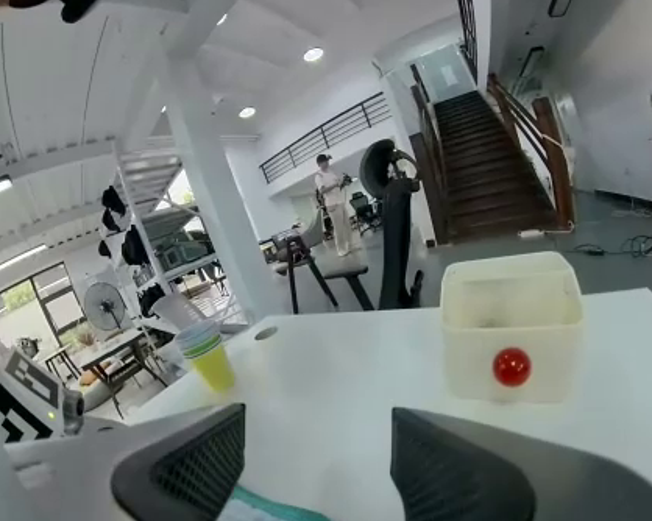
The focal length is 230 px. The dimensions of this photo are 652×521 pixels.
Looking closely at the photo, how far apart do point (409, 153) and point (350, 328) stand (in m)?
2.659

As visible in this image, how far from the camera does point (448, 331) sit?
18.5cm

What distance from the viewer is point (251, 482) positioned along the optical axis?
163 mm

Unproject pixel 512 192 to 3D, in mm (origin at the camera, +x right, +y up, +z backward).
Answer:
(2332, 915, -2555)

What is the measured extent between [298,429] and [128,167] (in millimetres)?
2033

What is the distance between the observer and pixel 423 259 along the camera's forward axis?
2.447m

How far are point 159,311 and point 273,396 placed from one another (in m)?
1.086

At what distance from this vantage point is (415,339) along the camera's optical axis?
324 mm

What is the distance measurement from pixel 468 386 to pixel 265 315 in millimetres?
1628

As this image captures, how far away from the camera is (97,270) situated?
4.050m

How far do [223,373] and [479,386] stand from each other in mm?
360

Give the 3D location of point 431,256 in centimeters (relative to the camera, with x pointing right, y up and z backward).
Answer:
(114.2, 6.0, -247.3)

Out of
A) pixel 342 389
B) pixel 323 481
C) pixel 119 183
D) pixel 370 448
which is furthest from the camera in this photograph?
pixel 119 183

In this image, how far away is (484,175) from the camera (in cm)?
301.6

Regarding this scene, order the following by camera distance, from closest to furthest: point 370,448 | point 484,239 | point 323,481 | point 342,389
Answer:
point 323,481
point 370,448
point 342,389
point 484,239

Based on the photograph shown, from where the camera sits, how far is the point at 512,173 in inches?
107.24

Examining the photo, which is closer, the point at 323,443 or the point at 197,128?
the point at 323,443

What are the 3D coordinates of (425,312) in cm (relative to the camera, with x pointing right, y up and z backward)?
(17.3, -8.7, -38.7)

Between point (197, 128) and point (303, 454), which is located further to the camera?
point (197, 128)

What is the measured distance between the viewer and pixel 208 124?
5.046ft

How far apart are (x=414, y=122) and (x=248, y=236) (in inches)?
108.53

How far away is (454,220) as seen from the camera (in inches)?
112.78
